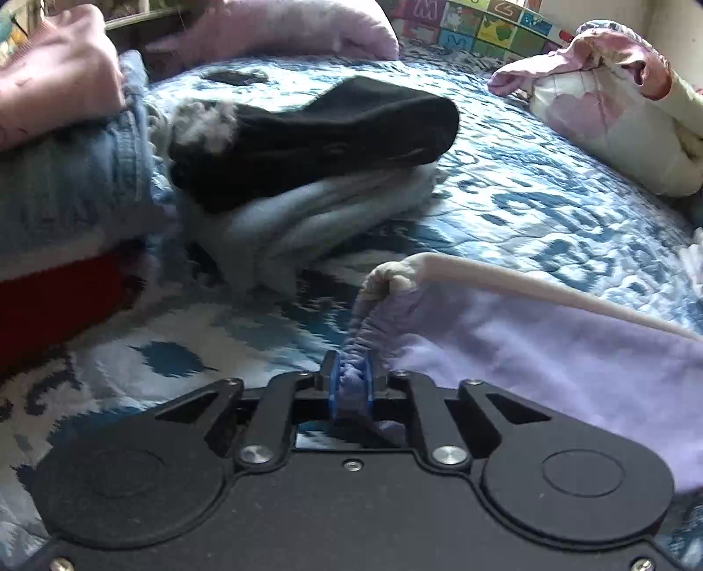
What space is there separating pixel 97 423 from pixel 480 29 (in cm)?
174.2

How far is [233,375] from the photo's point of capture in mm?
167

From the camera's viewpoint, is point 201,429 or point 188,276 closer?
point 201,429

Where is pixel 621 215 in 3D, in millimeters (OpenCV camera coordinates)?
(461, -118, 417)

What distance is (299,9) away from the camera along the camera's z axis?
2.272 ft

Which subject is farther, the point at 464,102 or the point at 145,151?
the point at 464,102

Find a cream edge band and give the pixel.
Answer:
(506, 281)

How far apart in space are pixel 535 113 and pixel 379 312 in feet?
3.151

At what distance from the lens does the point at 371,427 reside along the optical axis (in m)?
0.152

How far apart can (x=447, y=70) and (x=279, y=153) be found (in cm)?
115.2

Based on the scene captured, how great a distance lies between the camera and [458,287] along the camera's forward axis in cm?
19.6

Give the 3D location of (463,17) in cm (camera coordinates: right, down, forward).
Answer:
(49.8, -120.9, 105.9)

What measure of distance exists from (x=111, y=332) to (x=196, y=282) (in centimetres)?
7.1

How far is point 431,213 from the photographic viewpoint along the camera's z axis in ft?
0.981

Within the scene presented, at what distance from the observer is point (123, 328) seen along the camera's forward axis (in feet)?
0.568

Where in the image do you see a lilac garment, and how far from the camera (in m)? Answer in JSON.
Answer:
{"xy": [550, 347], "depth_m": 0.195}

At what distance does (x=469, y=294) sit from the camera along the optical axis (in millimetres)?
197

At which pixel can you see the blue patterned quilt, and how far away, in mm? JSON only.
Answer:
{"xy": [528, 201], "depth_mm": 354}

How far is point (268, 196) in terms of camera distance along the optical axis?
18.2cm

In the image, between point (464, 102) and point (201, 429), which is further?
point (464, 102)
